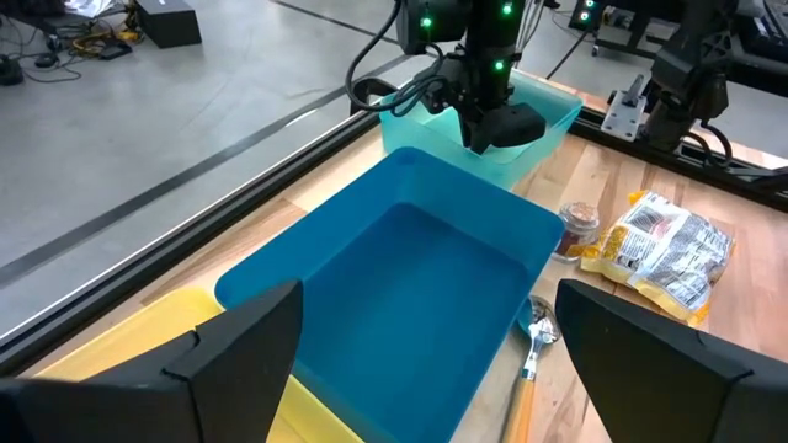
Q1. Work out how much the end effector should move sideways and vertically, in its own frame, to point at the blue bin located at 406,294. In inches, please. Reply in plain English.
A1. The in-plane displacement from the gripper axis to the blue bin located at 406,294 amounts to 0.1 inches to the left and 5.2 inches down.

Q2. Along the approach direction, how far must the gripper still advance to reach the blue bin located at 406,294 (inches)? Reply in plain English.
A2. The forward offset of the blue bin located at 406,294 from the gripper's fingertips along the approach axis is 9.0 inches.

